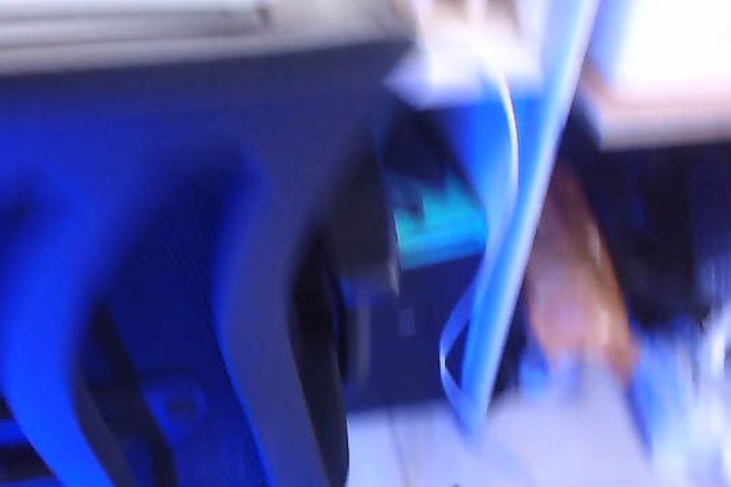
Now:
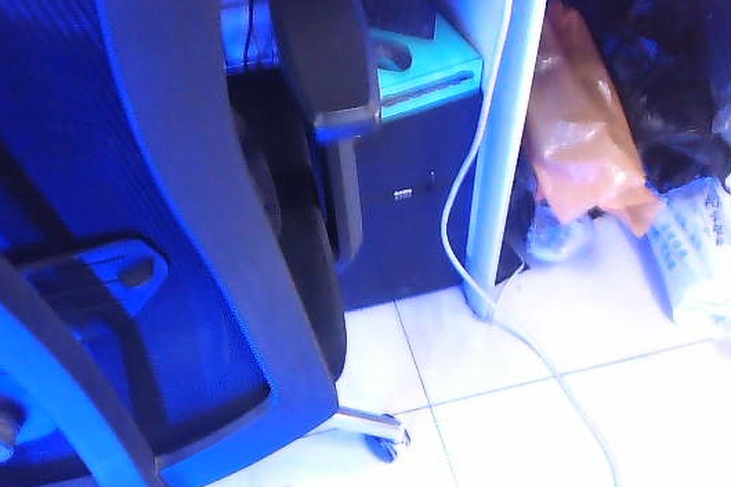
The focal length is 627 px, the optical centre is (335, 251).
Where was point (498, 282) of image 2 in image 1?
[490, 407]
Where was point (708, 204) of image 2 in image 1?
[687, 354]
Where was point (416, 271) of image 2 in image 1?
[414, 391]
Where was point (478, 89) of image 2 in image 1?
[482, 239]
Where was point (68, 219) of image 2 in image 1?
[137, 361]
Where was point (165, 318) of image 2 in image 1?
[197, 441]
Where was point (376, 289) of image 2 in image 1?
[375, 401]
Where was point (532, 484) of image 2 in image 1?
out of view
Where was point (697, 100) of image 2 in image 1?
[681, 257]
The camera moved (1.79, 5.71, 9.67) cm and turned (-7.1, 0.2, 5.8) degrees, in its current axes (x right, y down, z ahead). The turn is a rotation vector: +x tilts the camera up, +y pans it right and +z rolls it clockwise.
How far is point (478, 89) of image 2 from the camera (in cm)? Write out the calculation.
Match in image 1: (482, 239)
Lens distortion: small
With the camera's turn undone = (482, 239) rotated by (7.1, -0.2, -5.8) degrees = (475, 146)
Shift in y = 146 − 89 = 57 px
Pixels from centre = 146 − 251 = -105 px
Depth = (focal length × move down − pixels from centre × move ahead) ÷ shift = (627 × 5.71 − (-105) × 9.67) ÷ 57 = (3580.17 − (-1015.35)) ÷ 57 = 4595.52 ÷ 57 = 80.6 cm
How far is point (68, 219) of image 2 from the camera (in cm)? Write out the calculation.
Match in image 1: (137, 361)
Lens distortion: small
With the camera's turn undone = (137, 361) rotated by (7.1, -0.2, -5.8) degrees = (146, 302)
Shift in y = 302 − 219 = 83 px
Pixels from centre = 302 − 251 = 51 px
Depth = (focal length × move down − pixels from centre × move ahead) ÷ shift = (627 × 5.71 − 51 × 9.67) ÷ 83 = (3580.17 − 493.17) ÷ 83 = 3087 ÷ 83 = 37.2 cm
